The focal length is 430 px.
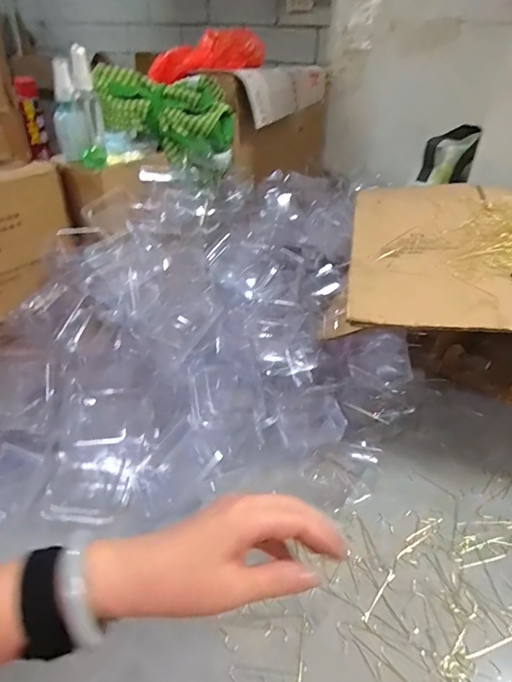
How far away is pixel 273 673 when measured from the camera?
0.349 m

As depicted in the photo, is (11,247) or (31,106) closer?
(11,247)

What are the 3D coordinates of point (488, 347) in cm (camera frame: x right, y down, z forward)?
(42.2, 1.1, 77.3)

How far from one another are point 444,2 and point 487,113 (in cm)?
23.1

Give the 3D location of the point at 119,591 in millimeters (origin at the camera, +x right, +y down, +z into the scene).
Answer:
(-77, 143, 242)

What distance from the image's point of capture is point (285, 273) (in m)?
0.608

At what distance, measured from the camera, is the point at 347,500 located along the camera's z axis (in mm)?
474

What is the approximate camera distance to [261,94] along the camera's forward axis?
0.741 meters

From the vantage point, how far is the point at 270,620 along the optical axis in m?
0.379

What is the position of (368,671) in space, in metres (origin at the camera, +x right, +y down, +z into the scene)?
(0.093, 0.273, 0.351)

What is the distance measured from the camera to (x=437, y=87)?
2.768 feet

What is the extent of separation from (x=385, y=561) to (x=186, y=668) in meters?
0.207

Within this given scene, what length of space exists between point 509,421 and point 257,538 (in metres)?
0.489

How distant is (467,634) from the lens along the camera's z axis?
14.75 inches

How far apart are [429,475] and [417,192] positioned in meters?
0.421

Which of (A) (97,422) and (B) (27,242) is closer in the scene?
(A) (97,422)

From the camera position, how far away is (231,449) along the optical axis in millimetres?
504

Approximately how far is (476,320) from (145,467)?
0.389 m

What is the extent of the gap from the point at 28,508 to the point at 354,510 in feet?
1.164

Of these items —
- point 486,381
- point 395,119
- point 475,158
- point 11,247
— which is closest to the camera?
point 11,247

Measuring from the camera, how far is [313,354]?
54.2 centimetres

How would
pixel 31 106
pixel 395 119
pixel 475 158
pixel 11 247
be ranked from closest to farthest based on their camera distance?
pixel 11 247 < pixel 475 158 < pixel 395 119 < pixel 31 106
